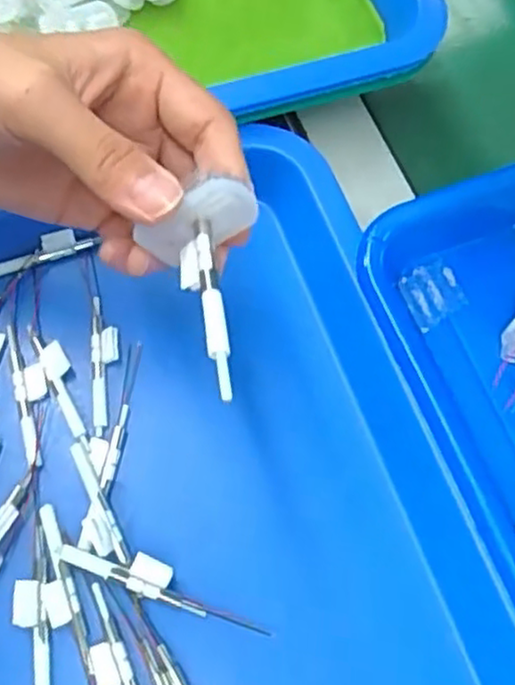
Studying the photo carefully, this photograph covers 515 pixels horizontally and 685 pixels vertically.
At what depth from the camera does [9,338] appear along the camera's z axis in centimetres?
30.0

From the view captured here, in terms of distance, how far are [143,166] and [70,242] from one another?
0.410 feet

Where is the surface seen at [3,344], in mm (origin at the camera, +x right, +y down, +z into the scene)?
(-110, 0, 299)

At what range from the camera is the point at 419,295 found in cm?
31.1

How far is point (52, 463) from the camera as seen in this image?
28.6 centimetres

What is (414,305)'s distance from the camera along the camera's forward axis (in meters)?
0.31

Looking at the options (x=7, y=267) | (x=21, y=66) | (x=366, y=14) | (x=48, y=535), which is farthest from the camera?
(x=366, y=14)

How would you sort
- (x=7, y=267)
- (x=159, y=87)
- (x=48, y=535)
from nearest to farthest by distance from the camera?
(x=159, y=87) < (x=48, y=535) < (x=7, y=267)

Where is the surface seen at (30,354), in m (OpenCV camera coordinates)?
(-0.097, 0.004, 0.298)

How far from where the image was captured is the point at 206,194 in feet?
0.64

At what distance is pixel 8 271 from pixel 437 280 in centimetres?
19.0

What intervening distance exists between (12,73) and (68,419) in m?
0.15

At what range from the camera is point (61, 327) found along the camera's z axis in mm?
303

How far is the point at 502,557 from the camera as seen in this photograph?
0.873 feet

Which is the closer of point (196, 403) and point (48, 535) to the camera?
point (48, 535)

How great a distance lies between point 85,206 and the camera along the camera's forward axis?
246 mm

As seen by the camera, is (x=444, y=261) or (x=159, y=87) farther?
(x=444, y=261)

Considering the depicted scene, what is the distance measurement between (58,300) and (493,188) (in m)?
0.20

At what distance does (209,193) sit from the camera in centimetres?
19.6

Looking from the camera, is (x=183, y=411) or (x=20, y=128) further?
(x=183, y=411)

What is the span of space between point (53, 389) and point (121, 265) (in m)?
0.09

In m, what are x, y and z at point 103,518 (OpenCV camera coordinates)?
(-0.059, 0.065, 0.275)

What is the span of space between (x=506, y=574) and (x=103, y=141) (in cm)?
19.9
